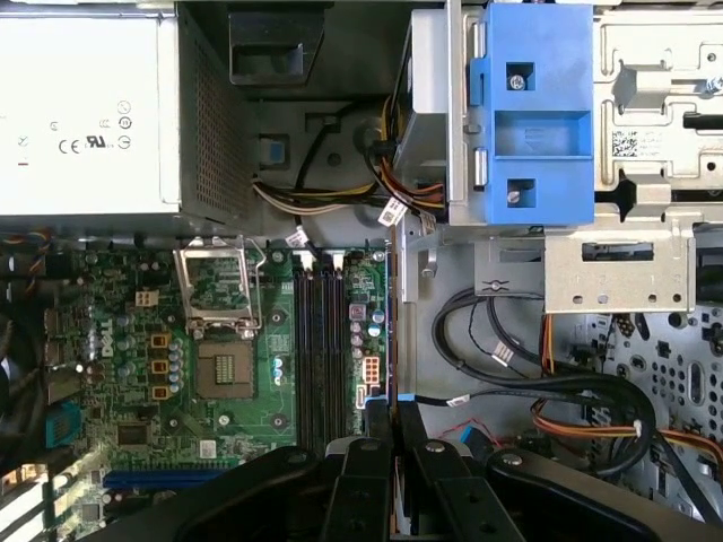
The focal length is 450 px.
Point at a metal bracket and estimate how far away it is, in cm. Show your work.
Location: (244, 321)
Edge pixels: (180, 288), (258, 287)
Size in pixels = sqrt((258 - 180)^2 + (288 - 287)^2) = 78 px
Actual size ≈ 5.2 cm
Depth = focal length * actual size / size in pixels = 450 * 5.2 / 78 = 30.0 cm
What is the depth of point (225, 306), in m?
0.318
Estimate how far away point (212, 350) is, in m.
0.317
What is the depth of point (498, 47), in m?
0.164
